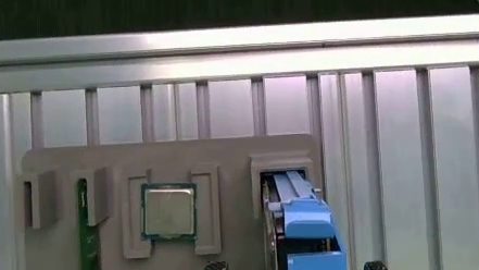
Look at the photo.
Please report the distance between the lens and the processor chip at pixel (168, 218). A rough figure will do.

28 centimetres

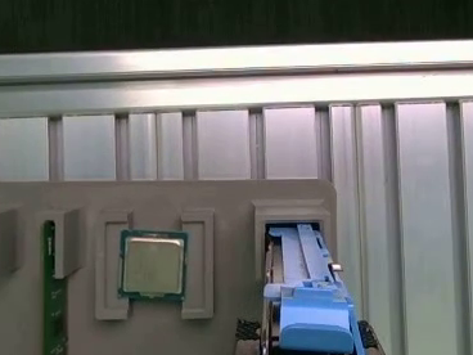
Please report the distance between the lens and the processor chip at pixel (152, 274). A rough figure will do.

28 centimetres

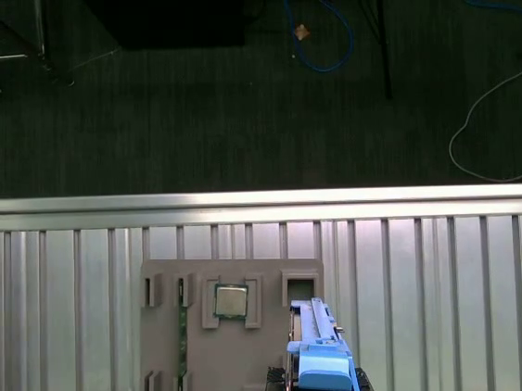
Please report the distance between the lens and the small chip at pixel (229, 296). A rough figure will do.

40 centimetres

